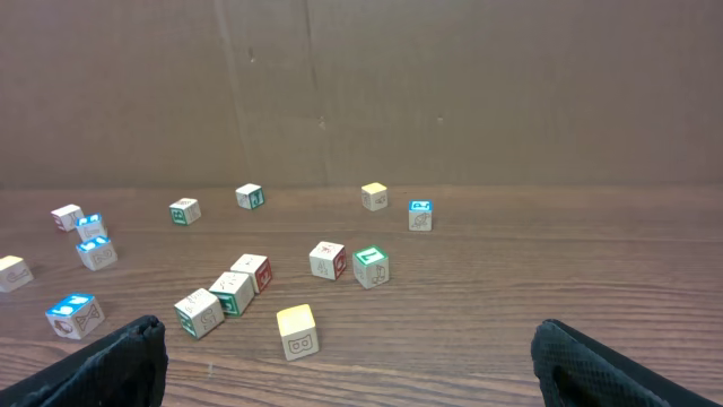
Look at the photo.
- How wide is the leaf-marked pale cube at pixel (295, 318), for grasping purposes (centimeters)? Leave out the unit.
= 2.9
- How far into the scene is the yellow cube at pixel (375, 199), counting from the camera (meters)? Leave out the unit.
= 0.546
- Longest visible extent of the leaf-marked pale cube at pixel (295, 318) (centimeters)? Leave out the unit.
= 4.1
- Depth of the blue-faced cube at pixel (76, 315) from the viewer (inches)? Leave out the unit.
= 13.7
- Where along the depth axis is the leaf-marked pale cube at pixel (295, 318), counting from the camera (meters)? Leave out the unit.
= 0.319
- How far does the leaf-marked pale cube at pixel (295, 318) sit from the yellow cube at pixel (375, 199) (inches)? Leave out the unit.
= 10.3
